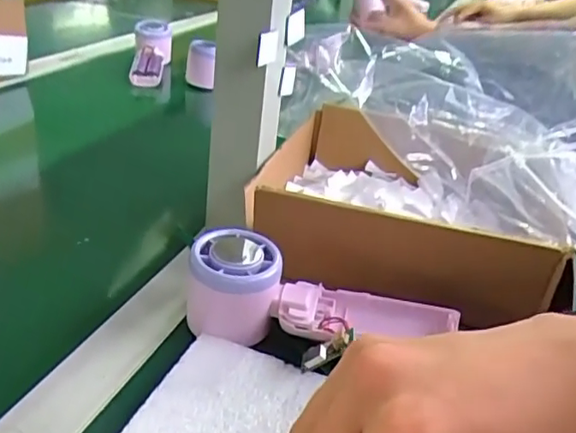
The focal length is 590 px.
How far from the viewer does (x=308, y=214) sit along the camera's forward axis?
393 mm

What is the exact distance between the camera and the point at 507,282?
38.9 centimetres

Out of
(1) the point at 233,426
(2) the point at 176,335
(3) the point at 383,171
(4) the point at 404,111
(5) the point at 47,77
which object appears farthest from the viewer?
(5) the point at 47,77

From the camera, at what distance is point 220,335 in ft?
1.174

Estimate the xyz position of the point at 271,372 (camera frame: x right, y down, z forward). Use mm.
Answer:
(-9, 88, 335)

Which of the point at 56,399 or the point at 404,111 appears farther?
the point at 404,111

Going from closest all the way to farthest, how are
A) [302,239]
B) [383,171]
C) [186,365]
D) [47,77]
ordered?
[186,365], [302,239], [383,171], [47,77]

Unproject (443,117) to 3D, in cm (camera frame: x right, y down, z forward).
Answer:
(14.1, -9.0, 54.9)

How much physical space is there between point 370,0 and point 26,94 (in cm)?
64.6

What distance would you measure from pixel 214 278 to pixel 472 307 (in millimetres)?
178

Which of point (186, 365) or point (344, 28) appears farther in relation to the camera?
point (344, 28)

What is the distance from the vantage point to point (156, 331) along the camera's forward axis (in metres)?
0.366

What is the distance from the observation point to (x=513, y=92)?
1.594 ft

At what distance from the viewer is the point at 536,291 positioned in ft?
1.269

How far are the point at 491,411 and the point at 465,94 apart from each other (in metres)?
0.350

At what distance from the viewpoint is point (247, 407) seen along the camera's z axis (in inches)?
12.20

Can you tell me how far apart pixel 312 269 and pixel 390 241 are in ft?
0.201

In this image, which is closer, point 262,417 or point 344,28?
point 262,417

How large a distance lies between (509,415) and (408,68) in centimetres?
36.7

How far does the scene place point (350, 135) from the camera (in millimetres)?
564

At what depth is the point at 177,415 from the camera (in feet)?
0.981

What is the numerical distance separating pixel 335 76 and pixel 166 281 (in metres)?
0.232

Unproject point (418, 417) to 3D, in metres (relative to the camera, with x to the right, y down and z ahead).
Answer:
(0.039, 0.060, 0.181)
